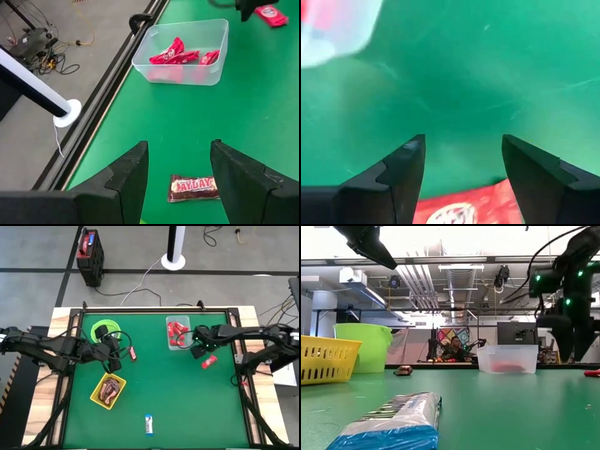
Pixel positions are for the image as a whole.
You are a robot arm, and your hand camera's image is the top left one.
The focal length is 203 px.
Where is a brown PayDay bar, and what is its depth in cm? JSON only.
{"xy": [193, 187], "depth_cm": 29.3}
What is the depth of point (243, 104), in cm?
35.2
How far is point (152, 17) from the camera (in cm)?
56.4
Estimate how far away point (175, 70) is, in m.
0.39
